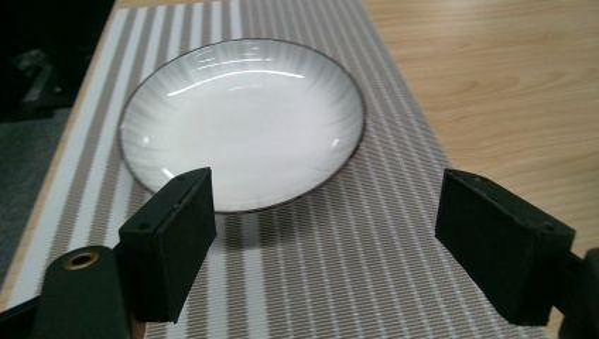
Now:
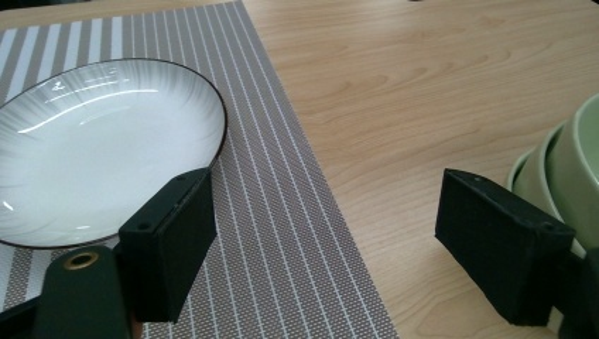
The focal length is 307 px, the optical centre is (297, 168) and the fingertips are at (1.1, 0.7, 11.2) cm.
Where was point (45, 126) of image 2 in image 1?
[179, 95]
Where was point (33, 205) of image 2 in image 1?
[175, 170]
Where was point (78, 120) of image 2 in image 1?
[207, 94]
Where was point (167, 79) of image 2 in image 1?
[294, 62]
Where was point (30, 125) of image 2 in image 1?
[168, 92]
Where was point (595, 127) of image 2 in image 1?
out of view
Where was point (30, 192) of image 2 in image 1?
[171, 158]
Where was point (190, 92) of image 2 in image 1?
[316, 76]
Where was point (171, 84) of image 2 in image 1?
[298, 66]
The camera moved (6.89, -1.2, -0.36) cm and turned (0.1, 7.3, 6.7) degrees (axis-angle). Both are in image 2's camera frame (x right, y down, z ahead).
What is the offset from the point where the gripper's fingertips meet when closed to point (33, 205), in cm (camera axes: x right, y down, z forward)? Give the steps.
Same point in image 1: (175, 170)
Lens distortion: small
Corrected for the turn = (175, 170) rotated by (-0.1, -7.3, -6.7) degrees = (128, 188)
Parallax in x = 128 − 33 = 95 px
Pixels from centre = 128 − 297 = -169 px
Depth = (focal length × move right − pixels from centre × move ahead) / parallax = (307 × 6.89 − (-169) × (-0.36)) / 95 = (2115.23 − 60.84) / 95 = 2054.39 / 95 = 21.6 cm
Right of the camera ≈ -18.9 cm
Down from the camera ≈ 2.6 cm
From the fingertips = (right, down, depth) − fingertips = (-18.9, 2.6, 21.6) − (1.1, 0.7, 11.2) = (-20.0, 1.9, 10.4) cm
Would the fingertips close on that exact spot? no
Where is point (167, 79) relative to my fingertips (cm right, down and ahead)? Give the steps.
Same point in image 1: (294, 62)
Lens distortion: small
Corrected for the turn = (294, 62) rotated by (-0.1, -7.3, -6.7) degrees = (242, 65)
Parallax in x = 242 − 167 = 75 px
Pixels from centre = 242 − 297 = -55 px
Depth = (focal length × move right − pixels from centre × move ahead) / parallax = (307 × 6.89 − (-55) × (-0.36)) / 75 = (2115.23 − 19.8) / 75 = 2095.43 / 75 = 27.9 cm
Right of the camera ≈ -12.0 cm
Down from the camera ≈ -8.2 cm
From the fingertips = (right, down, depth) − fingertips = (-12.0, -8.2, 27.9) − (1.1, 0.7, 11.2) = (-13.1, -8.9, 16.7) cm
Would the fingertips close on that exact spot? no
